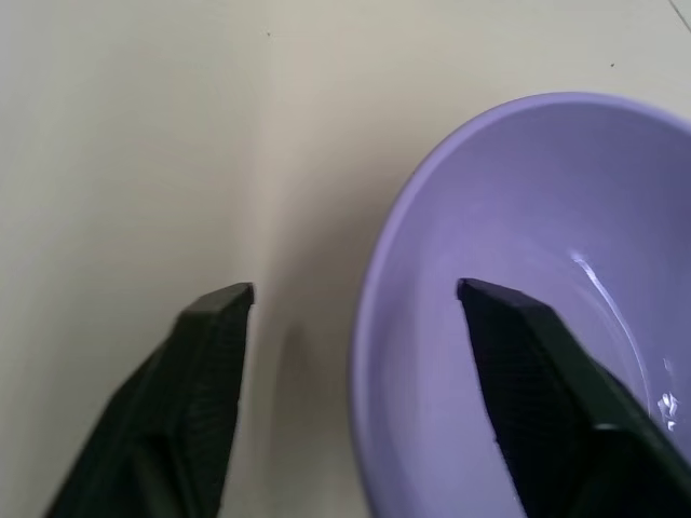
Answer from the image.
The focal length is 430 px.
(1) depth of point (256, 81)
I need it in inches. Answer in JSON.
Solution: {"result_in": 5.6}
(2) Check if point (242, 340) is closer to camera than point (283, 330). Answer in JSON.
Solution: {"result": true}
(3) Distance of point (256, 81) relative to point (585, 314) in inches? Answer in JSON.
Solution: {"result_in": 5.3}
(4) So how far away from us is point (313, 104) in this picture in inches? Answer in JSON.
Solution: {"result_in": 5.7}
